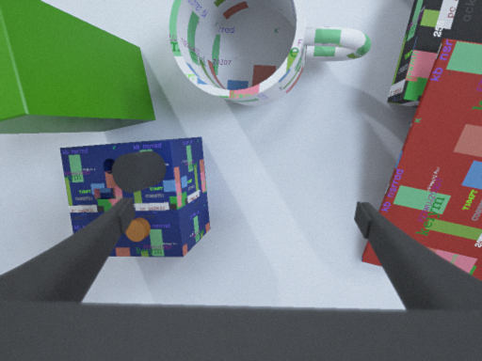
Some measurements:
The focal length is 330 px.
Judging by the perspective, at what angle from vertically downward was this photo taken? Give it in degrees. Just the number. 15
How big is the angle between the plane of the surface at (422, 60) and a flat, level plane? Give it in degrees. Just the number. 0
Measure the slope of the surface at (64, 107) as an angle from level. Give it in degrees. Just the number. 90
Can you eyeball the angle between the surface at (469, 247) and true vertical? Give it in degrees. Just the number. 73
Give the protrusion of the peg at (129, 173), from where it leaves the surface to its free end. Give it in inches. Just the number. 0.9
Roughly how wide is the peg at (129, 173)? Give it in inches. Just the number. 0.9
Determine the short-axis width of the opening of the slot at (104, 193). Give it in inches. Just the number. 0.3
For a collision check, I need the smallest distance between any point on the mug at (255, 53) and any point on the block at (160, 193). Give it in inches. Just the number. 1.5
